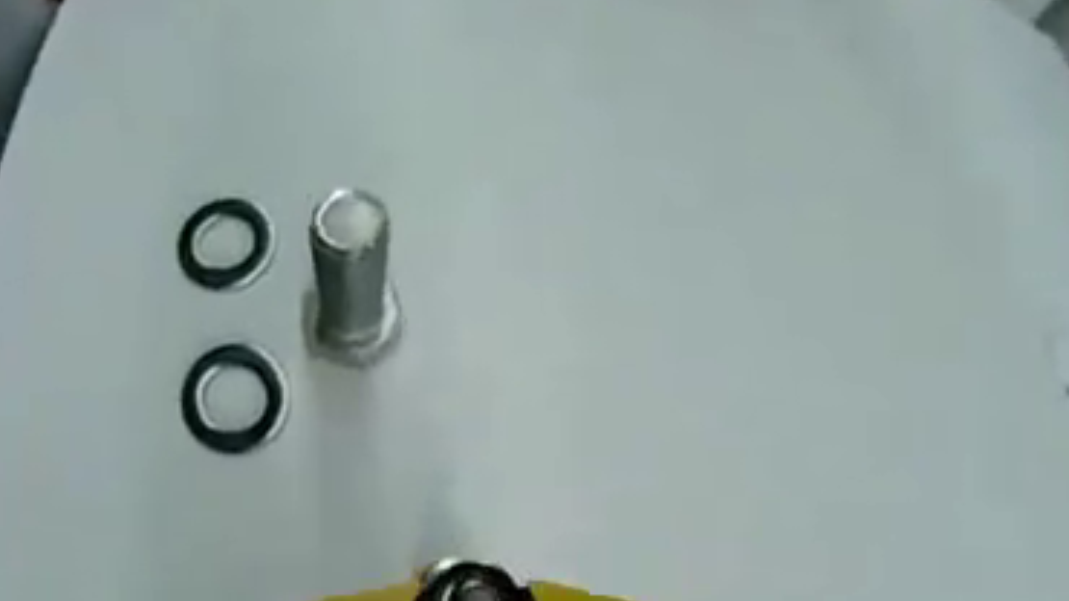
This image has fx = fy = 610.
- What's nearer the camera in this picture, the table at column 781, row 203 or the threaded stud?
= threaded stud
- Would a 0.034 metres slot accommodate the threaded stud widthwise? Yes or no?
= yes
